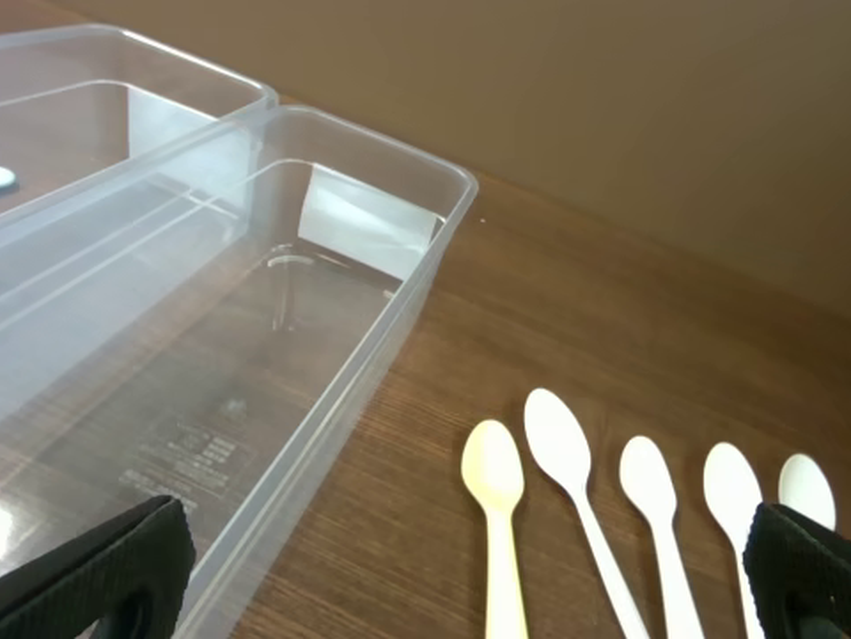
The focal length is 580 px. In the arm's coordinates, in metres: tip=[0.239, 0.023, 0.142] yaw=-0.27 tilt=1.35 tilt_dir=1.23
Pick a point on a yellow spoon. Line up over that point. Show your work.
Yellow spoon: at (491, 458)
Where the gripper would land: below the picture
Error right in the picture ≈ 0.059 m
Error up in the picture ≈ 0.141 m
Picture right, in the arm's axes = (cos(yaw), sin(yaw)) = (cos(-0.27), sin(-0.27)) = (0.964, -0.267)
Picture up, in the arm's axes = (-sin(yaw), cos(yaw)) = (0.267, 0.964)
Move = error right × picture right + error up × picture up = 0.059 × (0.964, -0.267) + 0.141 × (0.267, 0.964) = (0.095, 0.120) m
Goal = tip + move = (0.239, 0.023) + (0.095, 0.120) = (0.334, 0.143) m
Length of the move = √(0.095² + 0.120²) = 0.153 m
Lined up already (within 0.02 m)? 0.153 ≥ 0.02, so no
